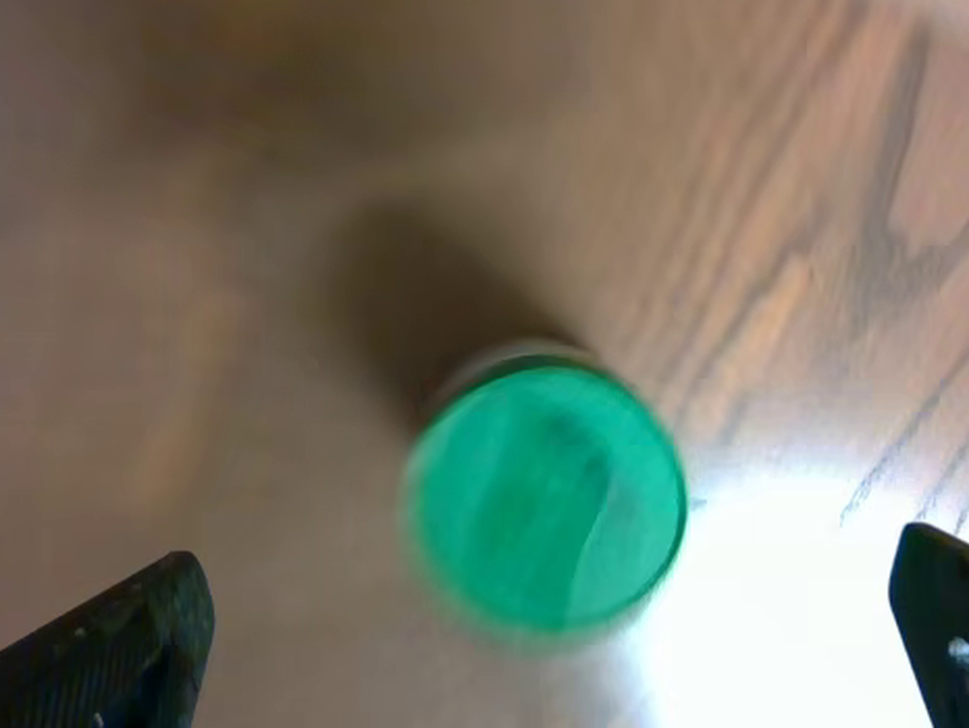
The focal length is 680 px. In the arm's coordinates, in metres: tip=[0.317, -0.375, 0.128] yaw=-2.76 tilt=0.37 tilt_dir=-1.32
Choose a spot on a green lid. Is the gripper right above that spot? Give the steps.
Green lid: pixel (547, 500)
Where the gripper would land: (522, 495)
Error right in the image ~ 0.006 m
Error up in the image ~ -0.001 m
Image right, in the arm's axes = (cos(yaw), sin(yaw)) = (cos(-2.76), sin(-2.76)) = (-0.928, -0.372)
Image up, in the arm's axes = (-sin(yaw), cos(yaw)) = (0.372, -0.928)
Move = error right * image right + error up * image up = 0.006 * (-0.928, -0.372) + (-0.001) * (0.372, -0.928) = (-0.006, -0.001) m
Goal = tip + move = (0.317, -0.375) + (-0.006, -0.001) = (0.311, -0.376) m
Distance to move = sqrt((-0.006)**2 + (-0.001)**2) = 0.006 m
Lined up (within 0.02 m)? 0.006 < 0.02, so yes
